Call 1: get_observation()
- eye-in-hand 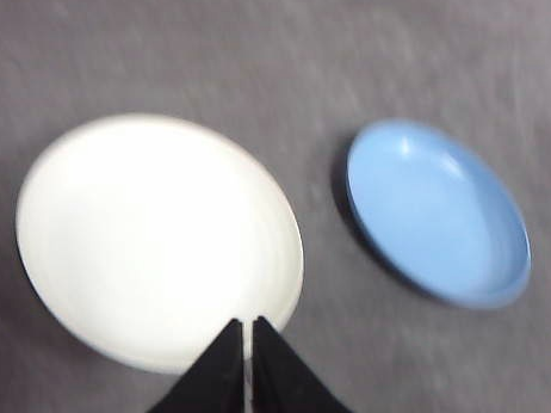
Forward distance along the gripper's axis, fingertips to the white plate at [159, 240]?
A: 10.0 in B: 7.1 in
A: 10.0 in
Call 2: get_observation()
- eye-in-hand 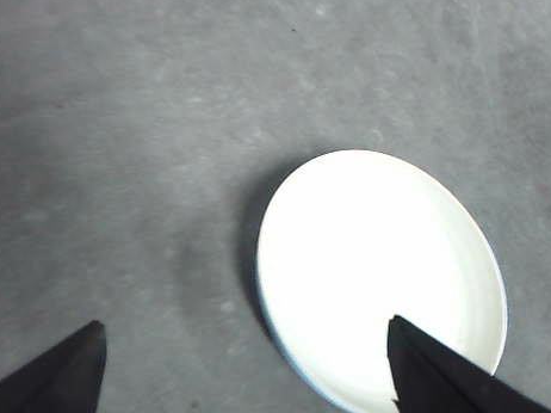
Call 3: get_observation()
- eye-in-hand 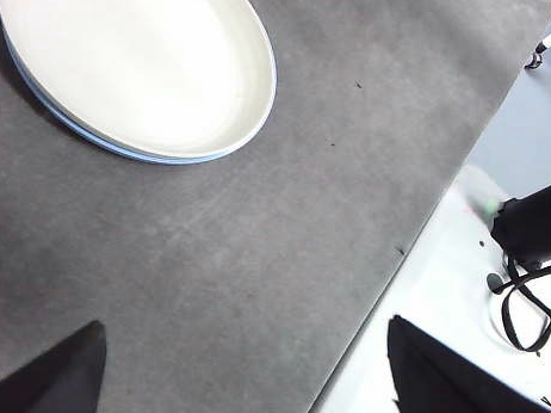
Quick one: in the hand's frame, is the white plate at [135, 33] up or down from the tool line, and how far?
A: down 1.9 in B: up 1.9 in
B: up 1.9 in
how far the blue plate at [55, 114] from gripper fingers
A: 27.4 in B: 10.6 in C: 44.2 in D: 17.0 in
B: 10.6 in
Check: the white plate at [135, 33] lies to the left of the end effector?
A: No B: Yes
B: Yes
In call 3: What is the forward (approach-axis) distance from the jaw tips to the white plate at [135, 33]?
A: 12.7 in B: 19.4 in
A: 12.7 in
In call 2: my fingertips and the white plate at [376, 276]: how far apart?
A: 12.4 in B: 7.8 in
A: 12.4 in
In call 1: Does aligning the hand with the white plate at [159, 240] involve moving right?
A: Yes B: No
B: No
